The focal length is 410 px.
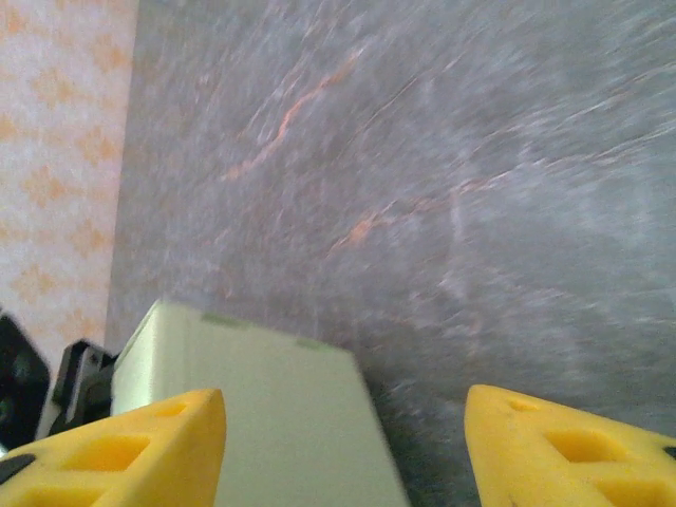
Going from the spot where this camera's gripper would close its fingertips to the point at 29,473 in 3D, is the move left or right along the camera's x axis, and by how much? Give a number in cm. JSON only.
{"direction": "left", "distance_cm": 4.6}

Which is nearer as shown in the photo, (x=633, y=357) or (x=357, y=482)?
(x=633, y=357)

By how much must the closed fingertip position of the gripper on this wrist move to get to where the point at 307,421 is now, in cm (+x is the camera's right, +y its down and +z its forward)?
(-1.4, 3.1, 6.4)

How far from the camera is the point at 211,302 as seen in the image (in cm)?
36.4

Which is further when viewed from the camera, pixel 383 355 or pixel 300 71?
pixel 300 71

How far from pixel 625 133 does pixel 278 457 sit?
16.0cm

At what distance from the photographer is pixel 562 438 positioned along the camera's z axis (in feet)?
0.233

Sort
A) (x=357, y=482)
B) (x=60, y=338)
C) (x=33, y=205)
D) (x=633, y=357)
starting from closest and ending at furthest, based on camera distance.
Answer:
(x=633, y=357) → (x=357, y=482) → (x=33, y=205) → (x=60, y=338)

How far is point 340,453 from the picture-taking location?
15.7cm

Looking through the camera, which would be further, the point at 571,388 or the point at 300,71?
the point at 300,71

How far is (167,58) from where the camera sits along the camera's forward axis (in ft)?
1.642

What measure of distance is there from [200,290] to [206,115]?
0.169 meters

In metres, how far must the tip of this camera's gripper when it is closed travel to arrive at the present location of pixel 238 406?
0.063

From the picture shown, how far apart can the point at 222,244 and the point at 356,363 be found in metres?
0.184

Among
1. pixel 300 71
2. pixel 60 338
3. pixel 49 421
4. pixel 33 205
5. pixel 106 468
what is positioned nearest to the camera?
pixel 106 468

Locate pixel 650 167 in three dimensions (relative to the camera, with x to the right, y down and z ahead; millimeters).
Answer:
(99, -27, 132)

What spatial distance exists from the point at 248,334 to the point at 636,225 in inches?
5.74

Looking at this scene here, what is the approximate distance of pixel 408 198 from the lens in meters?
0.206

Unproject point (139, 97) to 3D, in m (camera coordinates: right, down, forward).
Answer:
(-0.285, -0.215, 0.577)

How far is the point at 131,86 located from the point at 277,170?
1.510 feet

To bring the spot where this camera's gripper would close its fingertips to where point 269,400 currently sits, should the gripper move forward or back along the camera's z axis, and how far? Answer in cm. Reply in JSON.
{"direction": "forward", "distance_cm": 6.0}

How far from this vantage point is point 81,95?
610 millimetres

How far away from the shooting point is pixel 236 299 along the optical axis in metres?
0.332

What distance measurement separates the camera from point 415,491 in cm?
19.2

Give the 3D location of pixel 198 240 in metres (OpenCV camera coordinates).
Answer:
(-0.138, -0.009, 0.396)

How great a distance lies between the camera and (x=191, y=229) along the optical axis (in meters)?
0.409

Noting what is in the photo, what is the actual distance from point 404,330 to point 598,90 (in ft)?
0.417
